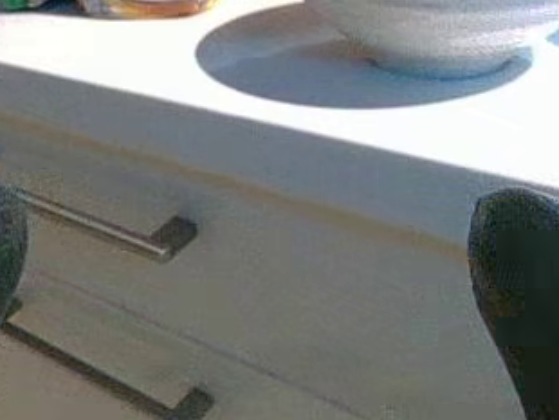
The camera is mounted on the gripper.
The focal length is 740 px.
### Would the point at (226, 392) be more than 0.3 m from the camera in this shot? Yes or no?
Yes.

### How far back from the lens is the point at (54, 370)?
Roughly 0.544 m.

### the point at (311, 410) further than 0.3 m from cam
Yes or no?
Yes.

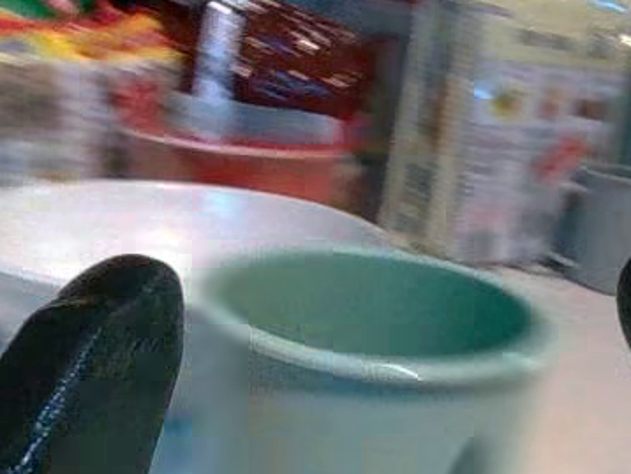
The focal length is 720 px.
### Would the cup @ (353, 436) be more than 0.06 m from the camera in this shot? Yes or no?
Yes.

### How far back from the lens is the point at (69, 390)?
Roughly 0.067 m.

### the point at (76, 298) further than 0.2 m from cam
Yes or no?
No.

